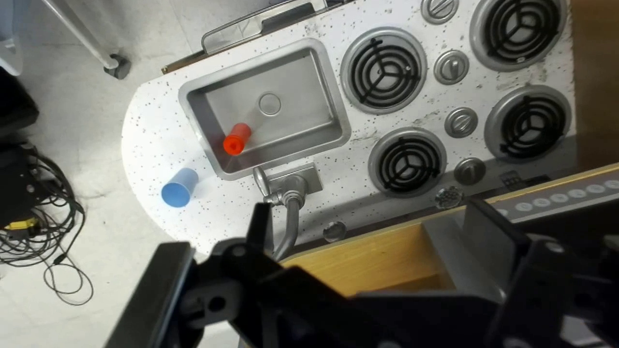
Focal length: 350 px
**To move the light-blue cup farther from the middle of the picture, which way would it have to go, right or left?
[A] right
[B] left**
[B]

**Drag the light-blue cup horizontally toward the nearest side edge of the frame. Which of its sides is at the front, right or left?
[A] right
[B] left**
[B]

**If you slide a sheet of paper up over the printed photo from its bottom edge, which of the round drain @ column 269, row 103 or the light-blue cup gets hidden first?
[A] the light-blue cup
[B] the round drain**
[A]

